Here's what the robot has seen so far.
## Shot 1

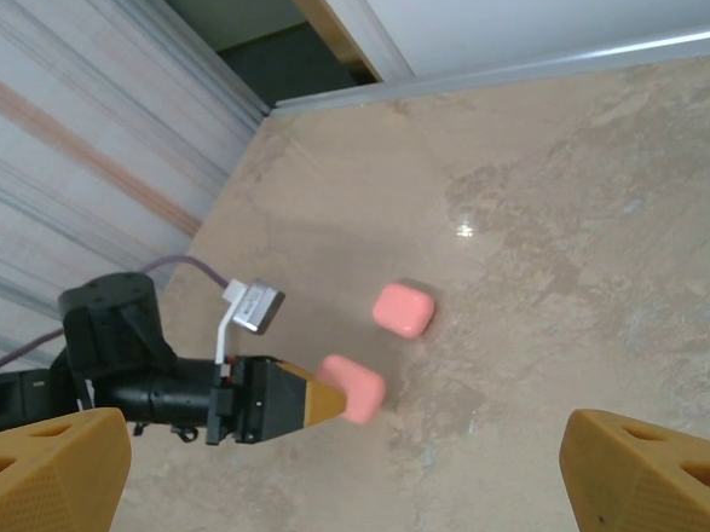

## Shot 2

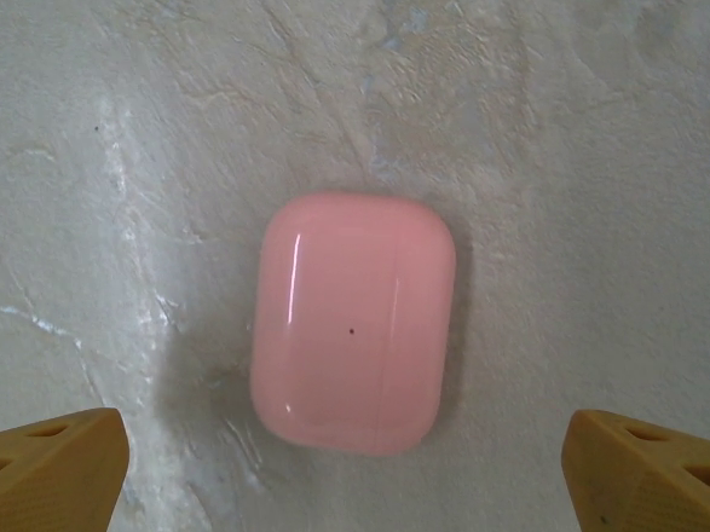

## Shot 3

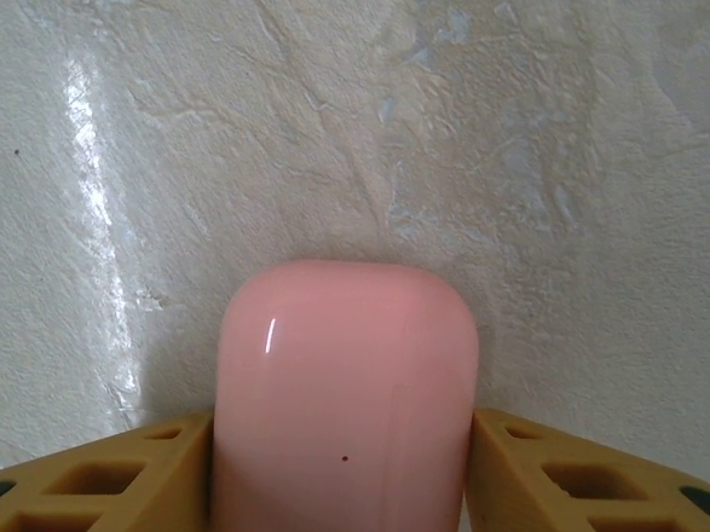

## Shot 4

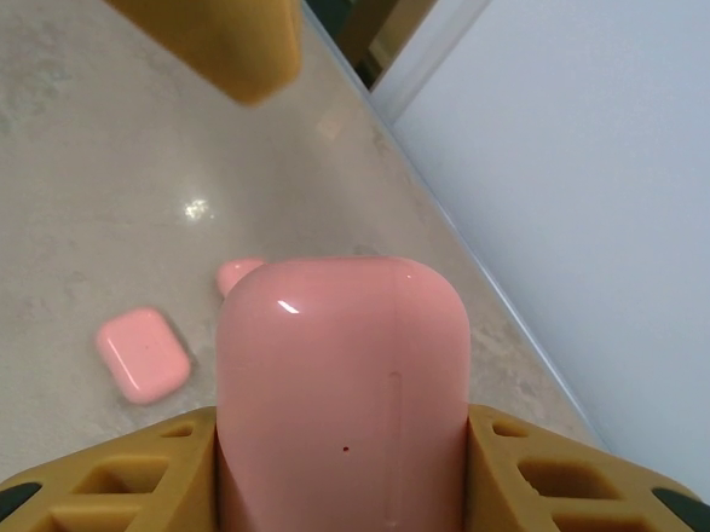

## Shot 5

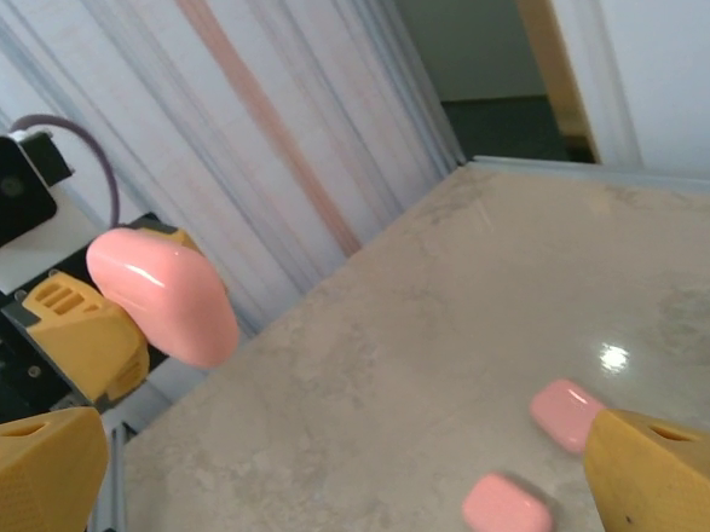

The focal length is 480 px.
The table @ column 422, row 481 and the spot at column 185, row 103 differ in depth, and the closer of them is the table @ column 422, row 481.
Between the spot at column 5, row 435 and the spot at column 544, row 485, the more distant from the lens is the spot at column 544, row 485.
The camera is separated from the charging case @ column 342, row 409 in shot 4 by 0.08 metres.
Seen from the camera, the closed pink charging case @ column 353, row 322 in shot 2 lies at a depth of 0.11 metres.
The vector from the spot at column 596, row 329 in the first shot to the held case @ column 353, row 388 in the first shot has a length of 0.19 metres.
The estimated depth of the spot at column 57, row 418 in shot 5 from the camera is 0.08 metres.
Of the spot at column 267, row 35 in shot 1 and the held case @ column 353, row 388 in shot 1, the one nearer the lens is the held case @ column 353, row 388 in shot 1.
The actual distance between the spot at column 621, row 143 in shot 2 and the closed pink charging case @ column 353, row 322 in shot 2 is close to 0.08 metres.
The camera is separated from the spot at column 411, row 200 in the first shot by 0.53 metres.
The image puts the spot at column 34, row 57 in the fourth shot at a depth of 0.39 metres.
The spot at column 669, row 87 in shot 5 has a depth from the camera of 0.57 metres.
